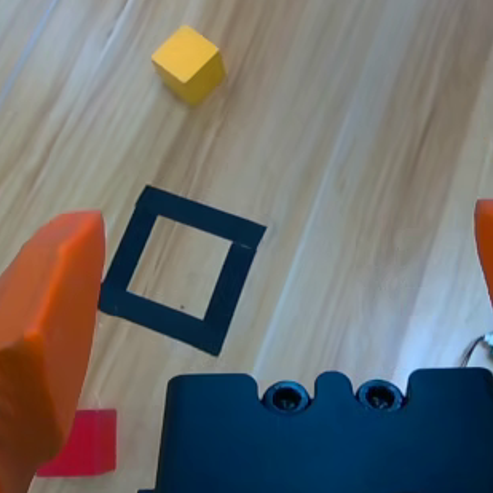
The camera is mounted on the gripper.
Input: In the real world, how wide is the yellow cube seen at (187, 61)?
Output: 5.2 cm
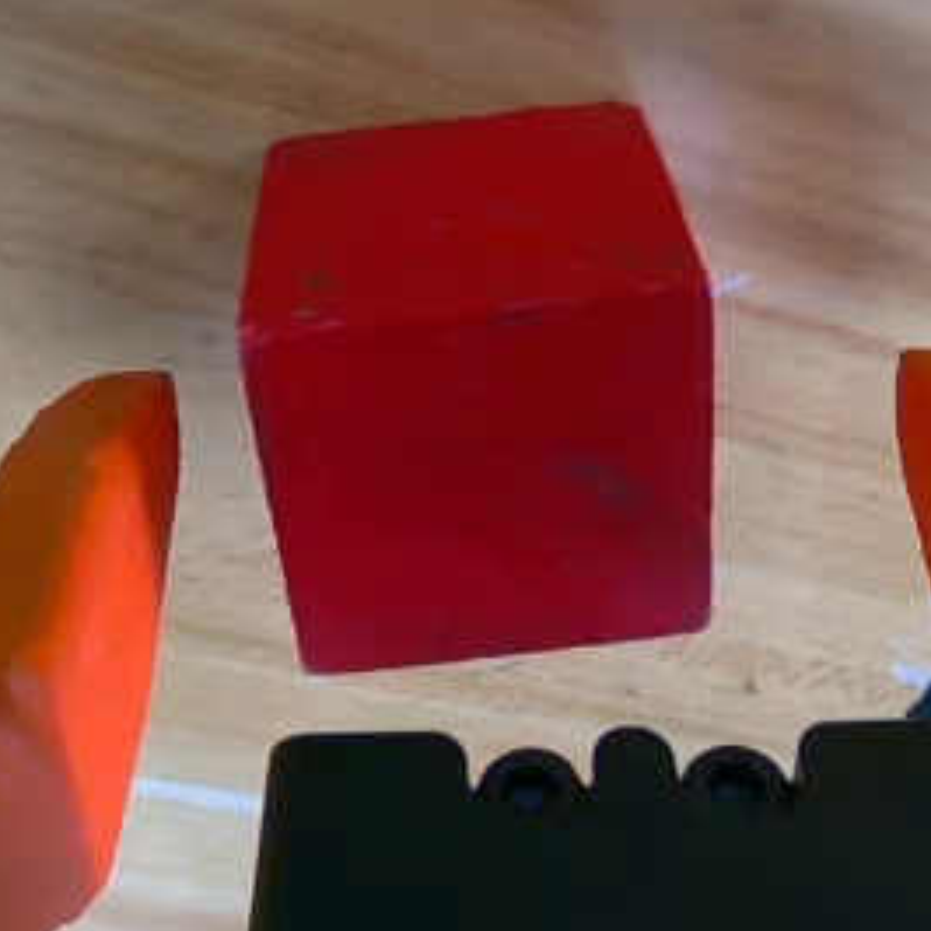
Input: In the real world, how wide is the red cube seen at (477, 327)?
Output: 3.8 cm
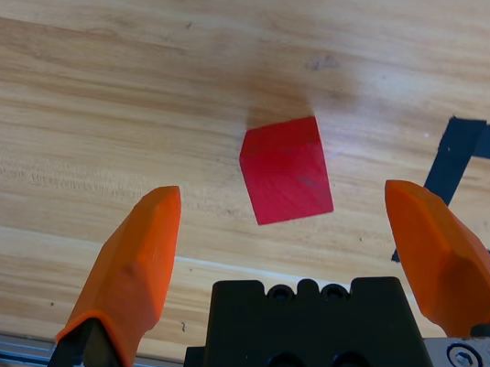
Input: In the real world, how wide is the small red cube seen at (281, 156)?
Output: 3.9 cm
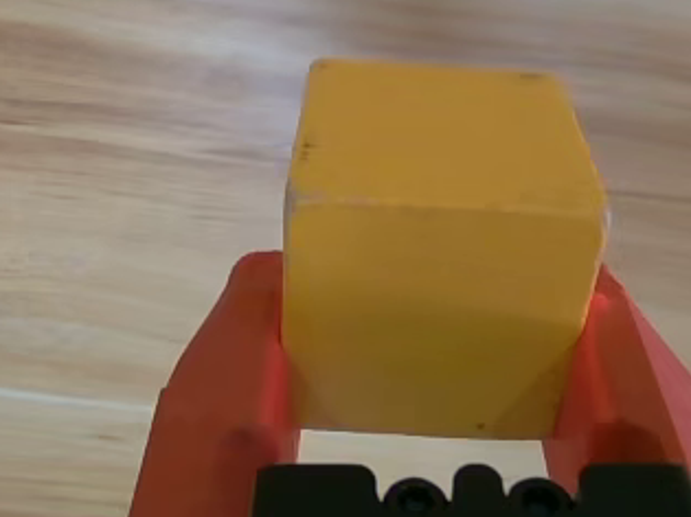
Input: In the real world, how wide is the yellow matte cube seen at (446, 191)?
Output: 4.2 cm
